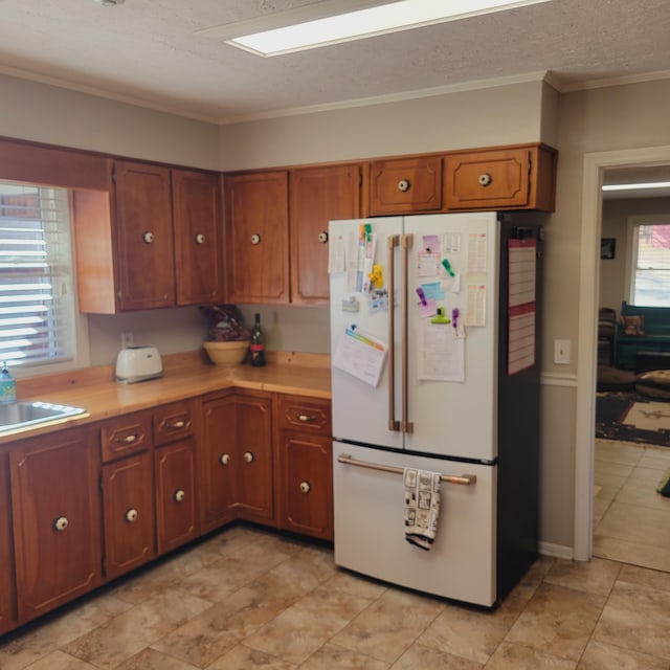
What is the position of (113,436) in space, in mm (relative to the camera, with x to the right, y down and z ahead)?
(-1013, 462, 3043)

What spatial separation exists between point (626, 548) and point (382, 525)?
143 centimetres

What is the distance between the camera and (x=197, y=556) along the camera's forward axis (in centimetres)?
346

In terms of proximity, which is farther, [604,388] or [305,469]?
[604,388]

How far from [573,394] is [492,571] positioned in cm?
102

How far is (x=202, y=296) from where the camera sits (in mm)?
3943

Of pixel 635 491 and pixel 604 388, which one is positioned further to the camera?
pixel 604 388

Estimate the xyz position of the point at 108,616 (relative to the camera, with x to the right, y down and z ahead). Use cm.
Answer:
(-98, 122, 289)

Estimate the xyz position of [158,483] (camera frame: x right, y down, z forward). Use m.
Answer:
(-0.88, 0.74, 3.30)

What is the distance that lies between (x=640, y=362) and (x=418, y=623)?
648cm

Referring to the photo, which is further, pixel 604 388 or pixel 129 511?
pixel 604 388

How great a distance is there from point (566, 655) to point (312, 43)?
2.60 metres

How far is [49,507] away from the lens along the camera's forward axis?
9.15 feet

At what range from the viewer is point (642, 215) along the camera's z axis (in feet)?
28.8

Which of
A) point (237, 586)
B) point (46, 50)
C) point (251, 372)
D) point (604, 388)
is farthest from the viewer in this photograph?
point (604, 388)

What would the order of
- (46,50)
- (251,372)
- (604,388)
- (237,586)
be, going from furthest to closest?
(604,388) → (251,372) → (237,586) → (46,50)

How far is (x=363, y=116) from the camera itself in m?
3.54

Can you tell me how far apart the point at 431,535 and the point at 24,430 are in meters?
1.75

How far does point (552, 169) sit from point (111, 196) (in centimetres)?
221

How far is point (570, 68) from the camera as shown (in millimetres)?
2951

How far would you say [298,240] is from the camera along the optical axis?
3.82 m

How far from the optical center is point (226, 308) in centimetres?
435

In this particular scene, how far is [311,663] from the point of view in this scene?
2.56 meters
